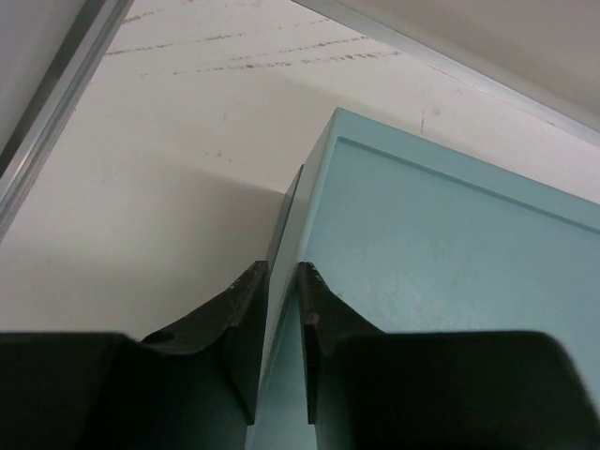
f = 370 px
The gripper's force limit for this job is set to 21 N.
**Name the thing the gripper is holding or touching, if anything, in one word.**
Panel

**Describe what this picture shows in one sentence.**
A black two-fingered gripper is at the edge of a pale teal, flat-faced panel or box, with a scuffed white surface behind it.

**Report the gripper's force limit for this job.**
21 N

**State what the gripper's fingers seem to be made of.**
They seem to be made of black plastic or rubber.

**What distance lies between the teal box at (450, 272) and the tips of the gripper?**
Approx. 82 mm

